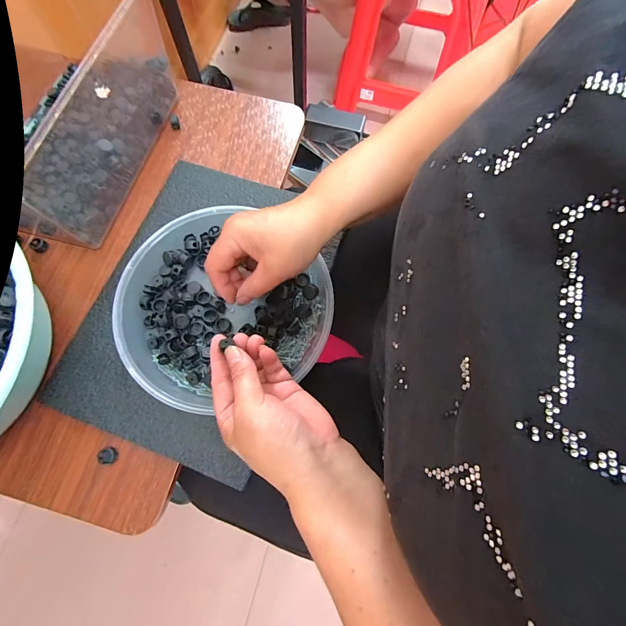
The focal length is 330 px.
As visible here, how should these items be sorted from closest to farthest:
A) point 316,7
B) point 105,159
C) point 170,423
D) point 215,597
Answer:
point 170,423
point 105,159
point 215,597
point 316,7

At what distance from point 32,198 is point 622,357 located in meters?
0.615

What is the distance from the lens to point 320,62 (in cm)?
116.7

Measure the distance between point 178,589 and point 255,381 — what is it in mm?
951

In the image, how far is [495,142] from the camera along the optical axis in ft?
0.495

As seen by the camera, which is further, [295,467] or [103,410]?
[103,410]

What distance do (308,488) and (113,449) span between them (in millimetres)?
257

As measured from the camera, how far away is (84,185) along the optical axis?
425 mm

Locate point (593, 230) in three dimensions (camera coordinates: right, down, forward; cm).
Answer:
(10.3, -3.0, 12.2)

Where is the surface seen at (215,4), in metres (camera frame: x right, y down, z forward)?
(-0.449, -1.419, 1.531)

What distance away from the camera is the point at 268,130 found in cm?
47.9

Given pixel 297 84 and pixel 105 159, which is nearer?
pixel 105 159

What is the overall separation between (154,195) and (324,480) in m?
0.429

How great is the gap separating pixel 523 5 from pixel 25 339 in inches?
58.65

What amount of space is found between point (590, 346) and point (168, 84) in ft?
1.955

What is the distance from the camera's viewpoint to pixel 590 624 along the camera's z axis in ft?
0.285

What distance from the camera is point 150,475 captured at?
13.92 inches

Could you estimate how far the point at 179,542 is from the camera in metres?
0.956

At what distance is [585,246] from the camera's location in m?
0.123

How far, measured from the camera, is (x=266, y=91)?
1.285m

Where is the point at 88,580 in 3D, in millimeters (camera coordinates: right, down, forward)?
(-627, 747, 928)

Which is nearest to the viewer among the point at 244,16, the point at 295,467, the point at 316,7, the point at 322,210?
the point at 295,467

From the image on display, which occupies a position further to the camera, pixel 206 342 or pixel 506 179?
pixel 206 342
